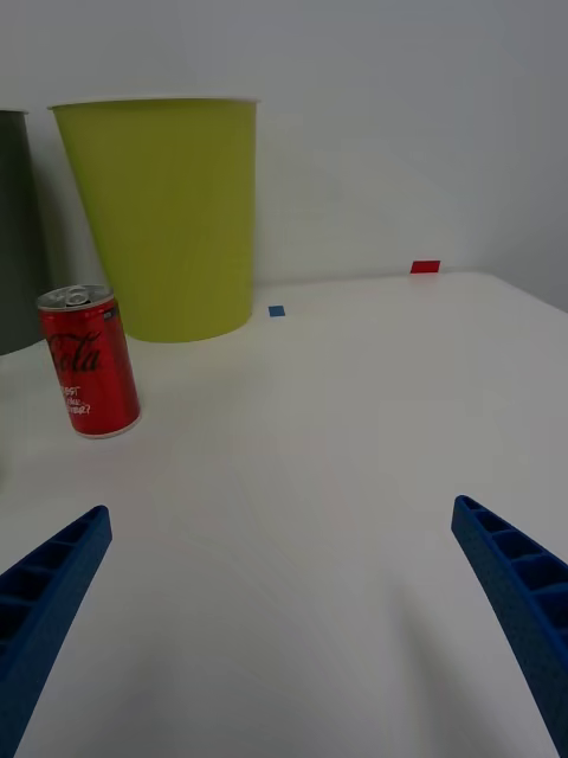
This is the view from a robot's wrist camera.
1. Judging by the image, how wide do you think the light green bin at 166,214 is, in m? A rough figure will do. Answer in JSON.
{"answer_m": 0.17}
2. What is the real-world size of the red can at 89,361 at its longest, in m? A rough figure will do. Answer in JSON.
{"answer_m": 0.11}
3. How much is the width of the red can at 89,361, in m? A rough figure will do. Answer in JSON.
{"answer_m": 0.05}
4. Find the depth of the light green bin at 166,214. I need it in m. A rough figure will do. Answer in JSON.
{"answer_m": 0.43}
